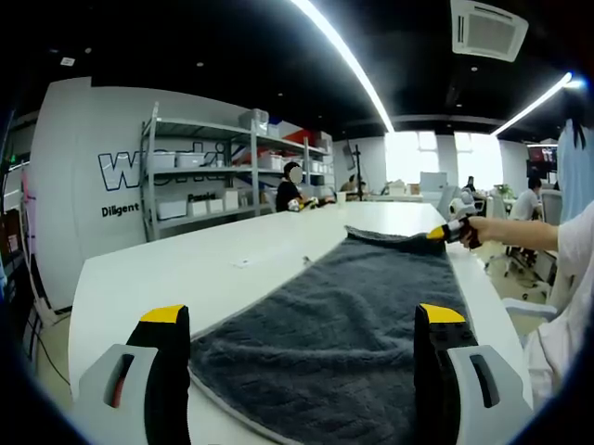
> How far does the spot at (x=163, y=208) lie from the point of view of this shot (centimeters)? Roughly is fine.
186 centimeters
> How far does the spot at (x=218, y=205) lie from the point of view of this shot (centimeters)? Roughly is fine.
251 centimeters
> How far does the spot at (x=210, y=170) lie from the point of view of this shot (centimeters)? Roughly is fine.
214 centimeters
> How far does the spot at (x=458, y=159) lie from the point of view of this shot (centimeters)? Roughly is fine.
422 centimeters
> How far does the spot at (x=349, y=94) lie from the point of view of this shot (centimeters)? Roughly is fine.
335 centimeters
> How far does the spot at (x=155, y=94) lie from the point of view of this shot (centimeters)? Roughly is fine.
170 centimeters
